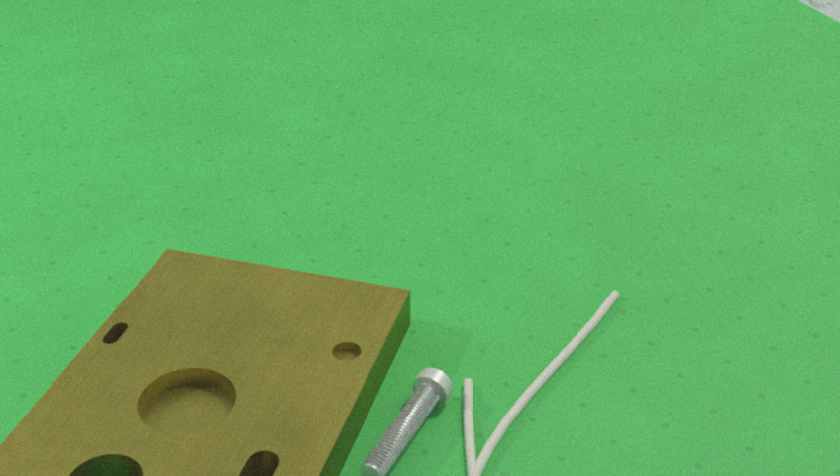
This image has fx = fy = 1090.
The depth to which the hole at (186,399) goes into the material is 0.4 in.
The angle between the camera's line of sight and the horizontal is 34°.
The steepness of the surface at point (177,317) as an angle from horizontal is 0°.
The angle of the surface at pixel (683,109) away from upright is 90°.
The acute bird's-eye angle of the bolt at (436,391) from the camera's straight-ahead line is 26°.
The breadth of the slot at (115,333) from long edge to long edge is 0.3 in.
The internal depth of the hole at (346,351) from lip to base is 0.2 in.
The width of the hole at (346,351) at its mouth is 0.6 in.
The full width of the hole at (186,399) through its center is 1.8 in.
